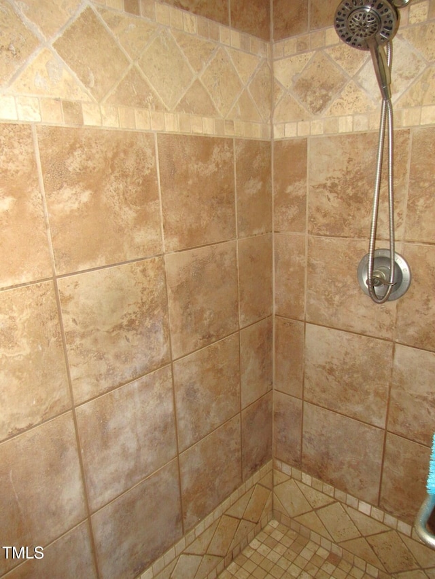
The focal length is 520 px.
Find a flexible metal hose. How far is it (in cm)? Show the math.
Position in the image: (375, 201)
Edges: (379, 303), (389, 42)
Apparent size = √((389 − 379)² + (303 − 42)²) = 261 px
Physical size ≈ 72.7 cm
Depth = focal length × physical size / apparent size = 520 × 72.7 / 261 = 144.8 cm
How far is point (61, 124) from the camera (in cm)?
119.3
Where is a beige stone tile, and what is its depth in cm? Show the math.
Position in the image: (100, 196)
Edges: (85, 129), (114, 263)
Apparent size = √((114 − 85)² + (263 − 129)²) = 137 px
Physical size ≈ 33.6 cm
Depth = focal length × physical size / apparent size = 520 × 33.6 / 137 = 127.5 cm
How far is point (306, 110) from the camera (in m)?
1.653
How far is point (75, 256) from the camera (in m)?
1.258
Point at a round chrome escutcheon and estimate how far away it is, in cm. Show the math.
Position in the image: (385, 273)
Edges: (359, 265), (410, 283)
Apparent size = √((410 − 359)² + (283 − 265)²) = 54 px
Physical size ≈ 16.4 cm
Depth = focal length × physical size / apparent size = 520 × 16.4 / 54 = 157.9 cm
